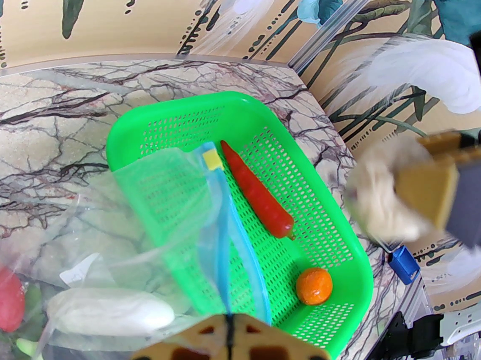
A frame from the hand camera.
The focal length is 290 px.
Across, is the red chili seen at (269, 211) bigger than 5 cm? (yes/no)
No.
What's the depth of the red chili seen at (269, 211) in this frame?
41.4 cm.
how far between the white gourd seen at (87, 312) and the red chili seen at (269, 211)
28.9 cm.
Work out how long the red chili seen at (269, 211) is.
15.3 cm.
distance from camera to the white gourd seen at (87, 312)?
19.9 cm.
